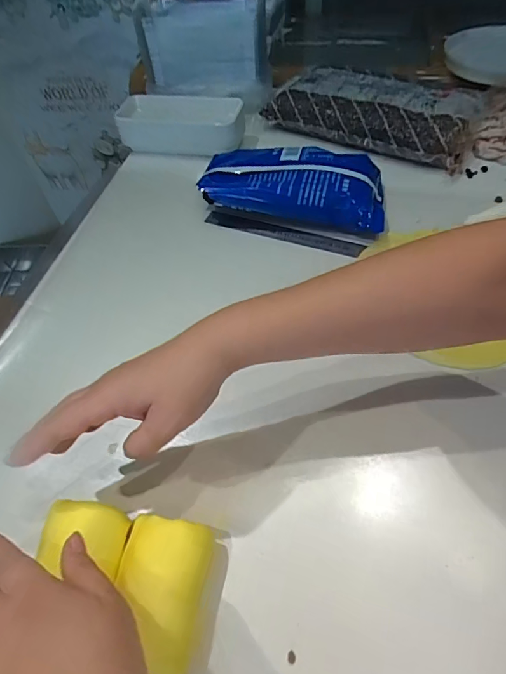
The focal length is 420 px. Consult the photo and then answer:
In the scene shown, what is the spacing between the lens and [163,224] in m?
0.61

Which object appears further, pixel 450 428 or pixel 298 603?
pixel 450 428

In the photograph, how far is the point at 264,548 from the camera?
344 millimetres

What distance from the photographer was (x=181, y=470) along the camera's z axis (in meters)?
0.39

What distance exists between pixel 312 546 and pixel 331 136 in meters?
0.59

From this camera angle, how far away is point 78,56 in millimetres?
1061

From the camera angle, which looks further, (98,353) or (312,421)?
(98,353)

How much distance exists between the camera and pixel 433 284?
0.28 m

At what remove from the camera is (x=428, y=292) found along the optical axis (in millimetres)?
285

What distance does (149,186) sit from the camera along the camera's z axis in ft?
2.07

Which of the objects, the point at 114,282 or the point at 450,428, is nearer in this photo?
the point at 450,428

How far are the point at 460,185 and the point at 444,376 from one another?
12.60 inches

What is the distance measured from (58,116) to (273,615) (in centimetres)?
137.8

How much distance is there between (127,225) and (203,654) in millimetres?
528

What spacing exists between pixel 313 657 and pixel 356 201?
470 millimetres

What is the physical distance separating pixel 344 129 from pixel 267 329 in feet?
1.60

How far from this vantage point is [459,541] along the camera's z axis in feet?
1.10

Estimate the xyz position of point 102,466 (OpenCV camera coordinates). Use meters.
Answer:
(-0.143, 0.122, 0.396)

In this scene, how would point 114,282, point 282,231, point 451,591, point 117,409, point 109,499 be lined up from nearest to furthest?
point 117,409 < point 451,591 < point 109,499 < point 282,231 < point 114,282

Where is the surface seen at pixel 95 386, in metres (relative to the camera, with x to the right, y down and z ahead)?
(-0.109, 0.034, 0.289)

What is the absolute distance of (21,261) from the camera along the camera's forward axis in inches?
71.59

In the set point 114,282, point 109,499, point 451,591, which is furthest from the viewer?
point 114,282

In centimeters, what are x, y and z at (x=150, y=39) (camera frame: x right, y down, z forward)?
(-16.0, -46.9, 65.9)
